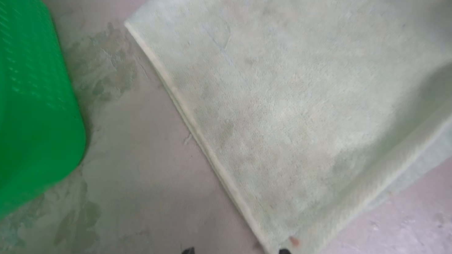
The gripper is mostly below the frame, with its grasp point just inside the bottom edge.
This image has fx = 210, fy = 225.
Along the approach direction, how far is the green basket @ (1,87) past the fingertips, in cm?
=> 4.0 cm forward.
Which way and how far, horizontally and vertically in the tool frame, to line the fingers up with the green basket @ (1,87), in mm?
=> It's 117 mm left and 55 mm up.
